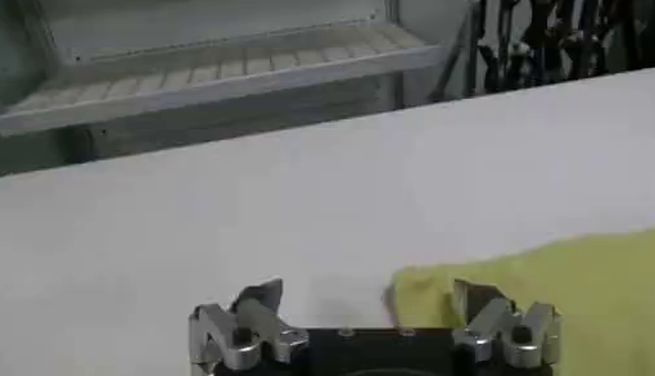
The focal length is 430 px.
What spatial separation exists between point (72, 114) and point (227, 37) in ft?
1.588

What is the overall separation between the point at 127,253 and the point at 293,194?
0.127 metres

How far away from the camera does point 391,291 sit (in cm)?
24.1

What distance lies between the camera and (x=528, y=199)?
0.993 ft

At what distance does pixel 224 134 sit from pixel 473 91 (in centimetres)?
73.9

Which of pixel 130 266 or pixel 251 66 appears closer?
pixel 130 266

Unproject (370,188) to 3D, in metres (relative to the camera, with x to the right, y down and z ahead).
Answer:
(0.035, 0.000, 0.340)

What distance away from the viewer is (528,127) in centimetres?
40.0

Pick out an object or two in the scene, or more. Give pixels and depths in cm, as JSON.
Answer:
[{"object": "shirt", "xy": [624, 291], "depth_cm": 21.6}]

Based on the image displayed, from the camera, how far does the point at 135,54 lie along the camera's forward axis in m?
1.134

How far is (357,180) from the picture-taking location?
13.93 inches

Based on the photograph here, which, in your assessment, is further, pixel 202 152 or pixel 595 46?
pixel 595 46

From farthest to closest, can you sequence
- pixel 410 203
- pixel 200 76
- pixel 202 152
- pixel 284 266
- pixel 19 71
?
pixel 19 71 > pixel 200 76 > pixel 202 152 > pixel 410 203 > pixel 284 266

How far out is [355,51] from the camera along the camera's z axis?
3.163 feet

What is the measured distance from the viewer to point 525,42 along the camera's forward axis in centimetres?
99.7

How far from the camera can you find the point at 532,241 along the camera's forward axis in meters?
0.263

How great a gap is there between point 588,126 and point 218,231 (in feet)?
1.138

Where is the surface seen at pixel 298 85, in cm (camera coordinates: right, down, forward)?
(-6.0, -21.6, 89.4)
